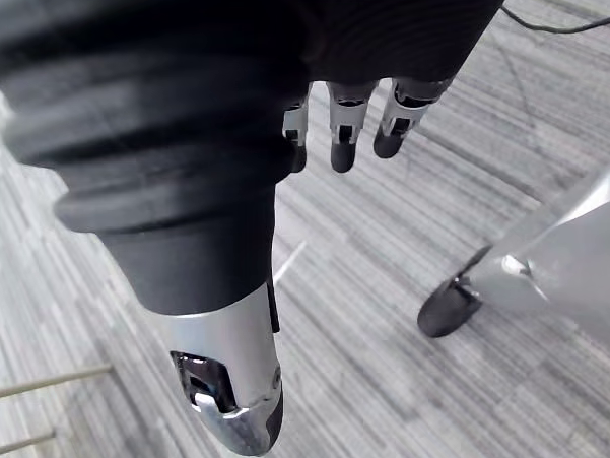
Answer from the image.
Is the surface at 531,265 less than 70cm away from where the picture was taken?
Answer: yes
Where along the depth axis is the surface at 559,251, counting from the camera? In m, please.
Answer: Estimated at 0.254m.
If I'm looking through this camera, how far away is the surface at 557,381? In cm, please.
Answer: Looks like 48.5cm.
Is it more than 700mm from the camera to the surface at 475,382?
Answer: no
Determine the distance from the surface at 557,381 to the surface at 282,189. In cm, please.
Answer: 61.4cm
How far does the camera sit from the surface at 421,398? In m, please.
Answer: Depth: 0.555m.
